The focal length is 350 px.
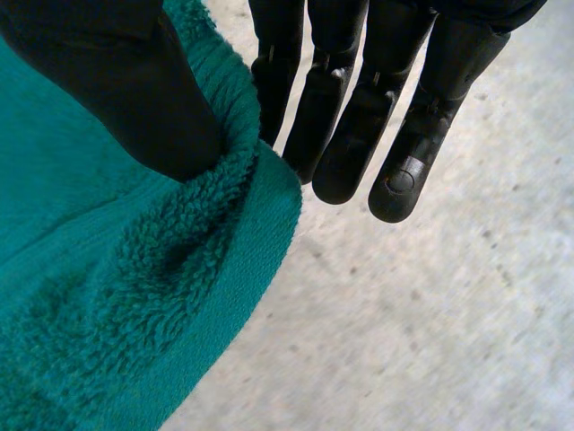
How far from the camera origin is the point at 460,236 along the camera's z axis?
61.9 centimetres

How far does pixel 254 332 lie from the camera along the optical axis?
0.516m

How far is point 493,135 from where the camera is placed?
0.713 meters

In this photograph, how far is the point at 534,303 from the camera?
593mm

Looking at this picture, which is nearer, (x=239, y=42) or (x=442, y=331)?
(x=442, y=331)

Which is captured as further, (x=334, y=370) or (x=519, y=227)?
(x=519, y=227)

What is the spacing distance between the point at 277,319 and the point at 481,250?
14.87 inches

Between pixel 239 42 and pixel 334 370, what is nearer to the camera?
pixel 334 370

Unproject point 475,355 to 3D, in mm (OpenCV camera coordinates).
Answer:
(301, 223, 549)

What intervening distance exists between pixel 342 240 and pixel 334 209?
0.055m

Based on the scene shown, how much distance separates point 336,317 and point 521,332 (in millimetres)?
311

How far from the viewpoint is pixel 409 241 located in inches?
23.74

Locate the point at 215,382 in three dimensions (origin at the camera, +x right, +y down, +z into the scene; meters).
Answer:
(-0.094, 0.234, 0.486)

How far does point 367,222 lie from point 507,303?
0.269m

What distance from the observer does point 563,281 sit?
0.616 metres

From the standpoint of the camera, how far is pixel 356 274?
569 mm

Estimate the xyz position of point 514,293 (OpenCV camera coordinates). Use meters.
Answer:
(0.392, 0.137, 0.596)

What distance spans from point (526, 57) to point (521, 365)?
0.680m

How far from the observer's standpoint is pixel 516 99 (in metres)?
0.758

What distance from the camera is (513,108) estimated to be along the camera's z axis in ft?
2.450

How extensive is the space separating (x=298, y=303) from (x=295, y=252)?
0.264 ft
